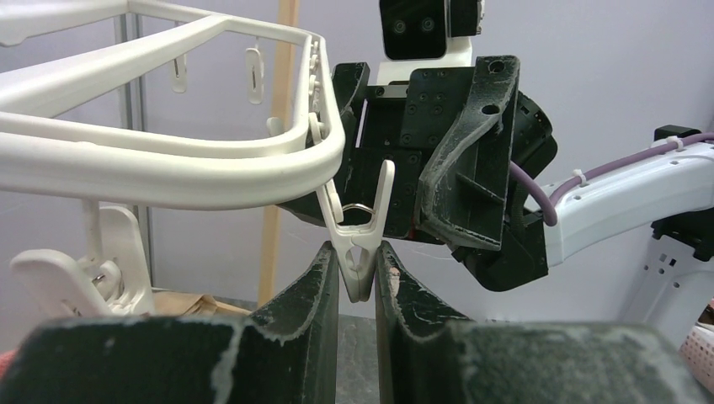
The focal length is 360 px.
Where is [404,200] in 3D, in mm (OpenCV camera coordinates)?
(23, -1, 201)

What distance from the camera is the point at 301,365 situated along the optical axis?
0.05 m

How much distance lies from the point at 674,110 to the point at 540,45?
10.63 inches

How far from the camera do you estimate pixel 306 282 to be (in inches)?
3.93

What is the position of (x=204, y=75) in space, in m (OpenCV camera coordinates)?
(-0.277, -0.223, 0.631)

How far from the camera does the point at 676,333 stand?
1.299ft

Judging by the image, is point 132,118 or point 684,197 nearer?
point 684,197

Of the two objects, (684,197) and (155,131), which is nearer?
(684,197)

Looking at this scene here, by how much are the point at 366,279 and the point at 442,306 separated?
5.1 centimetres

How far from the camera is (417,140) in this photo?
0.676 feet

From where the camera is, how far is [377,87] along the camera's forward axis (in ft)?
0.76

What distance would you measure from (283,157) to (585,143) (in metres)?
0.71

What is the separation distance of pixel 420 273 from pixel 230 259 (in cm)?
39.1

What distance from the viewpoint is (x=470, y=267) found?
0.984ft

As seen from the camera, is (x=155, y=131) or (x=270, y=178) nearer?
(x=270, y=178)

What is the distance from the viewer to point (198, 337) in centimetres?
3.3

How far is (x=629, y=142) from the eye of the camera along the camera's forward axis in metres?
0.65
